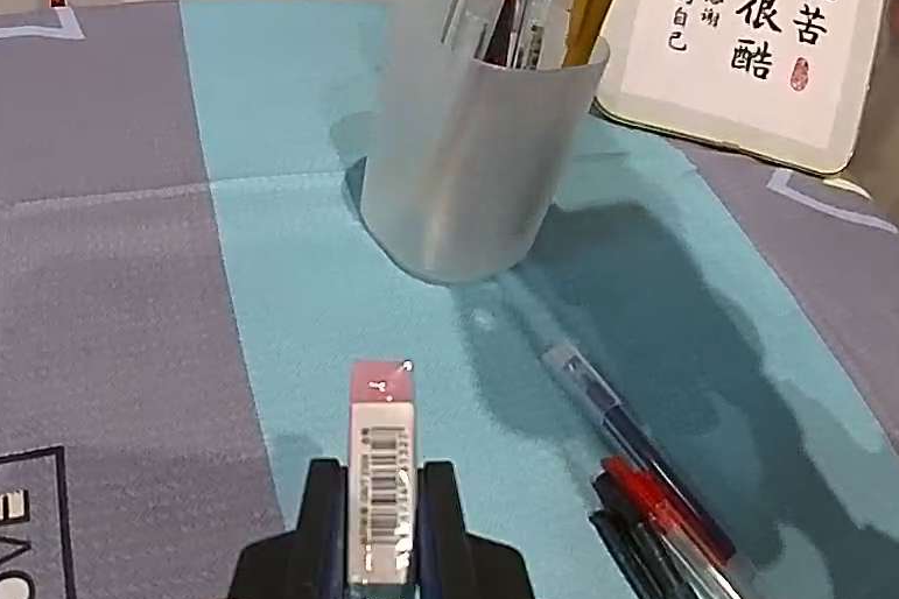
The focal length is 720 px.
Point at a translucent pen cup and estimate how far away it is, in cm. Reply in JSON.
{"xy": [480, 161], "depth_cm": 23.0}
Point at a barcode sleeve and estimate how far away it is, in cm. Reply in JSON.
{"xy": [381, 476], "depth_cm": 11.9}
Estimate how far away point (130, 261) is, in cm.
25.2
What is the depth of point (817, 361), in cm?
27.8
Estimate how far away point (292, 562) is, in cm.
8.9
